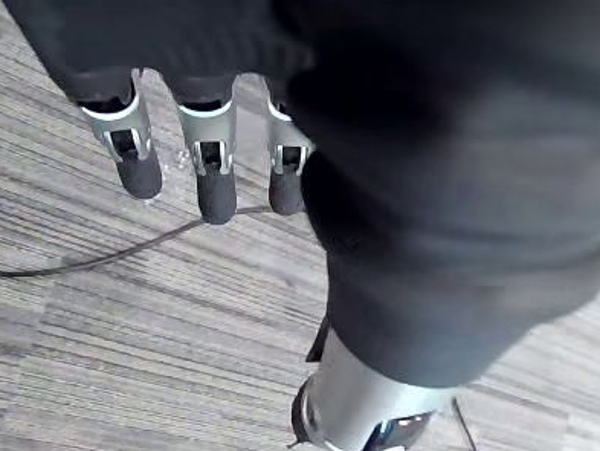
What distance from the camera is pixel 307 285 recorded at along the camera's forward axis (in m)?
0.665

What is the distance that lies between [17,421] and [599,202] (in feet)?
1.971

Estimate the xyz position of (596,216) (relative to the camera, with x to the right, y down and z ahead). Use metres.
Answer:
(0.045, -0.001, 0.075)

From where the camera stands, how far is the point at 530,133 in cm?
6.2

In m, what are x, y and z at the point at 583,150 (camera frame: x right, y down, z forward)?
(0.037, -0.009, 0.065)

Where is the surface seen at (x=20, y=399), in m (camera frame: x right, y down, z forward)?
(-0.319, 0.198, 0.494)

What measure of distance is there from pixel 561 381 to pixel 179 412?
0.746m

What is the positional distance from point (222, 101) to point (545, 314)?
10.9cm

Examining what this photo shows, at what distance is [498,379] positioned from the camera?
833mm

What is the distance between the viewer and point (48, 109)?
528 millimetres

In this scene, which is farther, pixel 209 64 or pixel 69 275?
pixel 69 275

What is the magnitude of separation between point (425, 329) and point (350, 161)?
4.3cm

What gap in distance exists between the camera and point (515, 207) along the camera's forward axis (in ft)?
0.231

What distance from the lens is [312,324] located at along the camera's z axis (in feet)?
2.203

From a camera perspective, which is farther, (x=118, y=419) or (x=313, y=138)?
(x=118, y=419)

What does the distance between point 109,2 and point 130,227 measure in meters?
0.510

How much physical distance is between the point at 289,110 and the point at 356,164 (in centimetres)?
1.8

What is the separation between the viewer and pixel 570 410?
0.921 m

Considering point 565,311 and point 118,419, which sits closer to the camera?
point 565,311

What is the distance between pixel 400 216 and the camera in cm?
7.5

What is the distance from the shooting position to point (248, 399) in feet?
2.030
